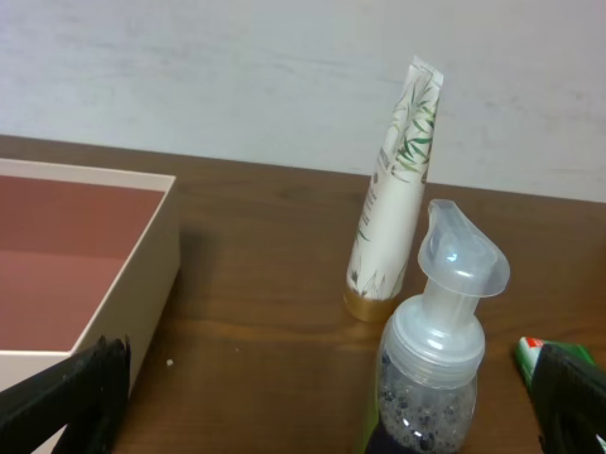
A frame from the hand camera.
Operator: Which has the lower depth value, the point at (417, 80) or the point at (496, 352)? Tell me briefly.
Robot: It looks like the point at (417, 80) is nearer.
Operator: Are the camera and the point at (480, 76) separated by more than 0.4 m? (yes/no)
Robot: Yes
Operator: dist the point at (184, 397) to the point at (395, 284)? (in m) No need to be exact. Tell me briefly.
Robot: Approximately 0.18 m.
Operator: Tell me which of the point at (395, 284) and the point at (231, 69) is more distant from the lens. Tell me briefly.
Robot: the point at (231, 69)
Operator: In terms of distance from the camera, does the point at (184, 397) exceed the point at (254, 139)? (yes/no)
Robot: No
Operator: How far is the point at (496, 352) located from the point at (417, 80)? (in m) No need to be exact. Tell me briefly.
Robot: About 0.23 m.
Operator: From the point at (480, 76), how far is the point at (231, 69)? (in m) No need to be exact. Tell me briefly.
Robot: I get 0.34 m.
